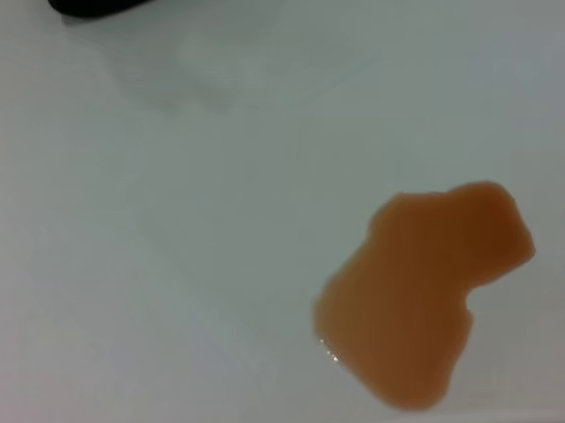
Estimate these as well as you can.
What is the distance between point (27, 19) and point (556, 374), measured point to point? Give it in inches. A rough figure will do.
9 inches
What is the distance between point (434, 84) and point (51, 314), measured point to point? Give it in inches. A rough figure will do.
6 inches
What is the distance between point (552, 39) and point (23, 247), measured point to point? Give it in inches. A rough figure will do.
8 inches
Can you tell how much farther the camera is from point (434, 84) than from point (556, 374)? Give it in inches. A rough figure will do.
2 inches
